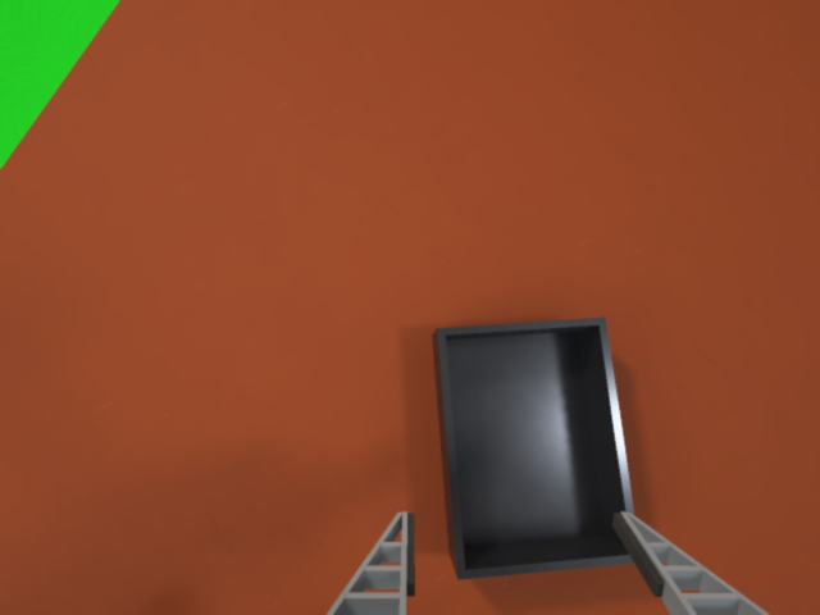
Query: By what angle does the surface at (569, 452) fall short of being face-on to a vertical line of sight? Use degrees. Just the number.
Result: 0
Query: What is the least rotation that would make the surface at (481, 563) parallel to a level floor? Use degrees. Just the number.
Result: 88
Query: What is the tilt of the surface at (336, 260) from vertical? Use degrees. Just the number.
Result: 90
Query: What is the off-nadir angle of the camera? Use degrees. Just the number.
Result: 10
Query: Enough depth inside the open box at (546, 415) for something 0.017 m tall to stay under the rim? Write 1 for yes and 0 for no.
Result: 1
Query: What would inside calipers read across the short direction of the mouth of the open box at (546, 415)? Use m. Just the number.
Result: 0.089
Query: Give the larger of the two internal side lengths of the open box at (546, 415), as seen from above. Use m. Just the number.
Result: 0.122
